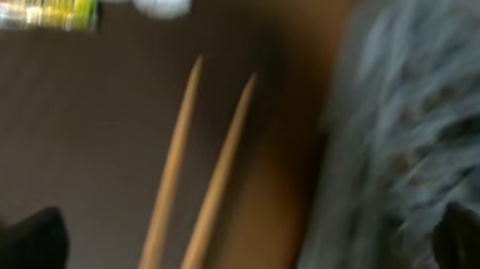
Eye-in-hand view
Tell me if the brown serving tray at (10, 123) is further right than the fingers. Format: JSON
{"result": false}

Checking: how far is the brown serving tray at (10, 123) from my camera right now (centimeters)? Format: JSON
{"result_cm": 31.8}

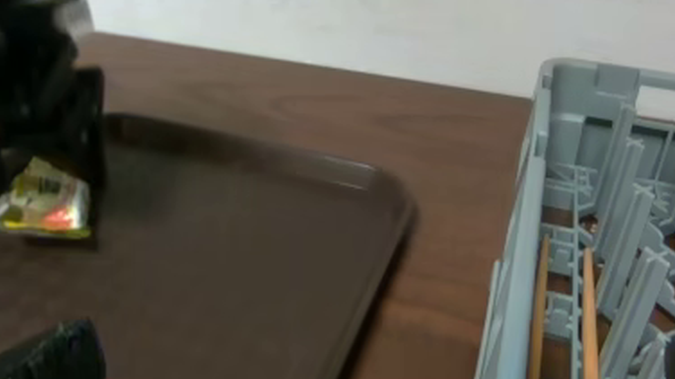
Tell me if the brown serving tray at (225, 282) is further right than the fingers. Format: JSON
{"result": false}

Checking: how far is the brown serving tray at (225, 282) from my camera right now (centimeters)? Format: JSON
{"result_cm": 34.5}

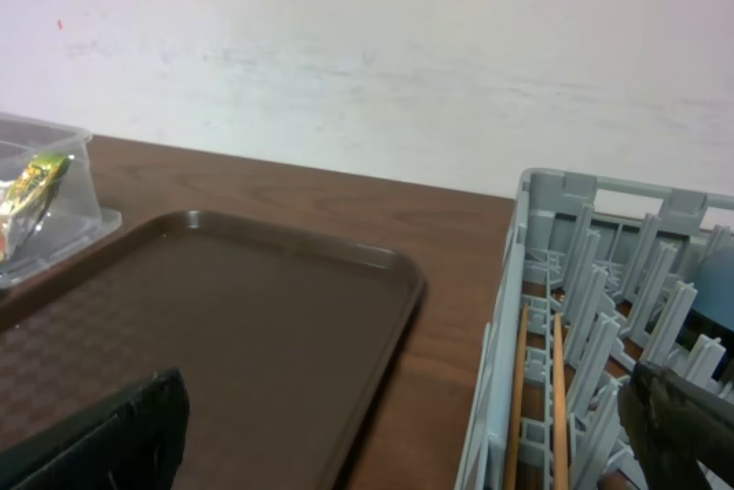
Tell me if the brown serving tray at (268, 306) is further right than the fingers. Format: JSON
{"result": false}

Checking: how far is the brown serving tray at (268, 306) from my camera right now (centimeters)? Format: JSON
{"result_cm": 37.8}

